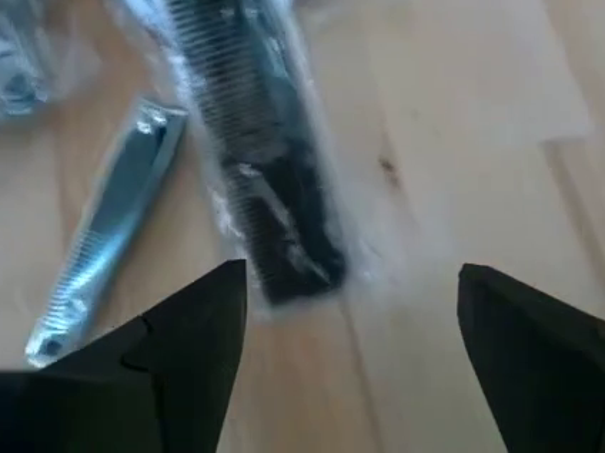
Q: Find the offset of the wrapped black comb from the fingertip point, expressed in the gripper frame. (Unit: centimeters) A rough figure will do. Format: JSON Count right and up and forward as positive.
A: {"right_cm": -3, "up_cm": 2, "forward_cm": 4}
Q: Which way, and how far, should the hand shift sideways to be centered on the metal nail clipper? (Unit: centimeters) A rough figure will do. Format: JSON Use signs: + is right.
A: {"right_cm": -7}
